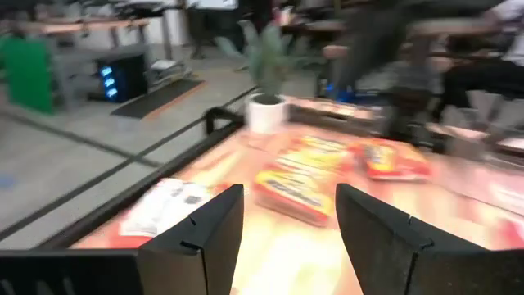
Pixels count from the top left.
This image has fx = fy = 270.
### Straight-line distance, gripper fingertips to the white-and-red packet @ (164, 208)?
0.310 metres

